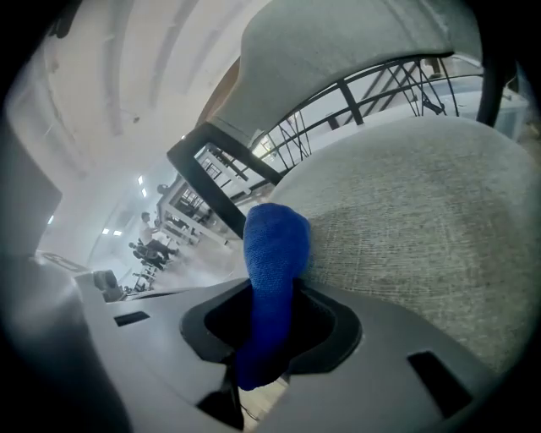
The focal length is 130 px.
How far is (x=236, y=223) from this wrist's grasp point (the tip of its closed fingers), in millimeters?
144

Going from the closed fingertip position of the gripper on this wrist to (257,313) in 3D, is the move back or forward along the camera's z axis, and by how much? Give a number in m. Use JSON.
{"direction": "back", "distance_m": 0.027}

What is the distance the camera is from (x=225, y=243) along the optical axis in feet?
4.316

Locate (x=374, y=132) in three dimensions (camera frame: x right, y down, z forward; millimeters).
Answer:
(169, -141, 159)

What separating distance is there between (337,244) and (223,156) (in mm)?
1655

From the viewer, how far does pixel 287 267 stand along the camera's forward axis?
0.291 ft

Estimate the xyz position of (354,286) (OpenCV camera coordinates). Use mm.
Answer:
(54, 47, 71)

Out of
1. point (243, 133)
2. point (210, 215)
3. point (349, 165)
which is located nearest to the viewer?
point (349, 165)

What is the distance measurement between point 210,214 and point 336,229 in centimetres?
274.7

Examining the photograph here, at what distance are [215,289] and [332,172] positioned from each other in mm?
186

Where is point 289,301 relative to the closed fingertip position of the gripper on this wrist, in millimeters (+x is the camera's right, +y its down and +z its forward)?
(19, 8, -24)

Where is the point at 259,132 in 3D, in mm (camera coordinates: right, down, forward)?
(-31, -184, 251)

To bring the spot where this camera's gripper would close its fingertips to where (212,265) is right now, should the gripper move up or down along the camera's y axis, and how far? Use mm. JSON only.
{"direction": "down", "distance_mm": 479}

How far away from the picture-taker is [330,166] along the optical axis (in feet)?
0.588

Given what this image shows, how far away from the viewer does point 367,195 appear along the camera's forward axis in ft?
0.348

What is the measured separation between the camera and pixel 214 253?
1383 millimetres

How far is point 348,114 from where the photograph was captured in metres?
1.634

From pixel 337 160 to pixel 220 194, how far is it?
0.199 m

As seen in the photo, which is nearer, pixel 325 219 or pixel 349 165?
pixel 325 219

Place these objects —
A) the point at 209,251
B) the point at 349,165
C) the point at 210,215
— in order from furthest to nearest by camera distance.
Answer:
the point at 210,215 > the point at 209,251 > the point at 349,165

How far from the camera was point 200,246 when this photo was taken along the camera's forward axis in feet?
6.032

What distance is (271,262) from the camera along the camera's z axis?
0.292ft

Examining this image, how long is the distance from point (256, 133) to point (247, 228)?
0.239 metres

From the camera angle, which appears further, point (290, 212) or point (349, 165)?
point (349, 165)

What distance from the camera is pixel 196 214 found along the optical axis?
7.927ft

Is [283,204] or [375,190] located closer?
[375,190]

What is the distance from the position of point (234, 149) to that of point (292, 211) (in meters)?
0.203
